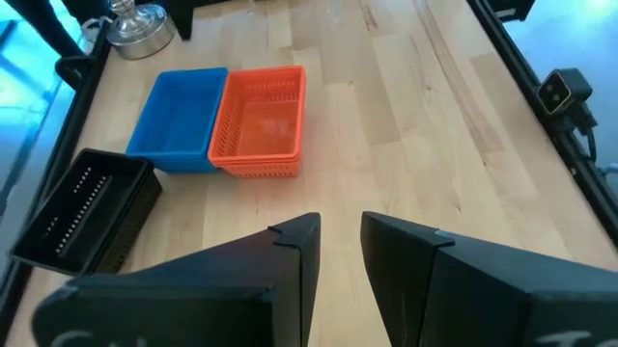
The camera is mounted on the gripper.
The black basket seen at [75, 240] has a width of twelve centimetres.
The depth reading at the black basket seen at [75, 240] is forty-two centimetres.
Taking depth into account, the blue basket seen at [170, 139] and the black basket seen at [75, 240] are nineteen centimetres apart.
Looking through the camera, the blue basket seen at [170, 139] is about forty-nine centimetres away.
